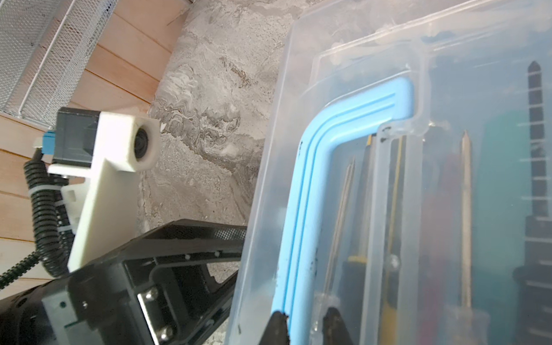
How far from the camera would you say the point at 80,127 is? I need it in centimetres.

17.7 centimetres

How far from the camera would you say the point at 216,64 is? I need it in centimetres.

49.6 centimetres

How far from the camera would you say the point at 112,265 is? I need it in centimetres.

15.4 centimetres

